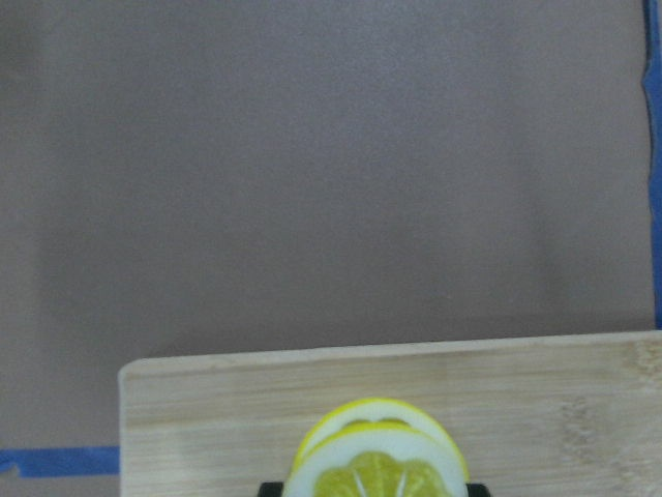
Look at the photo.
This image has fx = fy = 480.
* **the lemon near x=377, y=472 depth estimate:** 0.130 metres.
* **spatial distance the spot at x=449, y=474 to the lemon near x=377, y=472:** 0.022 metres.
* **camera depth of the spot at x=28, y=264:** 0.178 metres.
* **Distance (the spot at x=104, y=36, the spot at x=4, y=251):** 0.090 metres.
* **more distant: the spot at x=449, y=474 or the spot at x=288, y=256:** The spot at x=288, y=256.
